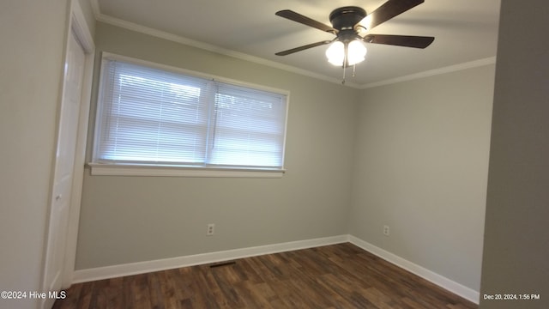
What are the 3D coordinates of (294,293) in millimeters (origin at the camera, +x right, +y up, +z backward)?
(188, -1303, -2354)

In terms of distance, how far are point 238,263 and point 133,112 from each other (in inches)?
76.7

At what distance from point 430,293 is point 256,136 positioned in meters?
2.49

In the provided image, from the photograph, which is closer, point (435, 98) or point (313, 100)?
point (435, 98)

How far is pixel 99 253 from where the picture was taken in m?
2.33

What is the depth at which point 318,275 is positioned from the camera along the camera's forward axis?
2.72 m

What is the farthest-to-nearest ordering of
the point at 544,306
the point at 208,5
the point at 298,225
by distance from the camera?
the point at 298,225 > the point at 208,5 > the point at 544,306

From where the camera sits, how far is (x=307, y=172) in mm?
3463

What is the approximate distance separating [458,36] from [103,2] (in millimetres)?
2897

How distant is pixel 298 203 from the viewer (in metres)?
3.41

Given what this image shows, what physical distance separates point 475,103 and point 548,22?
246cm

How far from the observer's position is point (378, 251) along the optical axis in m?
3.40

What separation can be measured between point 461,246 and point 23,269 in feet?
11.1

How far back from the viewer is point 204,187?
110 inches

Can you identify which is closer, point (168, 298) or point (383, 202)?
point (168, 298)

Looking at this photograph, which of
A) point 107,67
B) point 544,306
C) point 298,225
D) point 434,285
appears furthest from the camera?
point 298,225

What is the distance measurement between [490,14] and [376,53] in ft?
3.15

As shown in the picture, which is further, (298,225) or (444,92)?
(298,225)

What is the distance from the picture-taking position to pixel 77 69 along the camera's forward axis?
2.00 meters

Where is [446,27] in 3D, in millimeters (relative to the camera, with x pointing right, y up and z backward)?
(1353, 995, -1981)

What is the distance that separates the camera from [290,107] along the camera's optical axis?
10.7ft

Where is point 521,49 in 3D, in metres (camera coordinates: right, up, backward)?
(0.58, 0.25, -0.59)

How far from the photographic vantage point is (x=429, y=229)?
2.88 metres
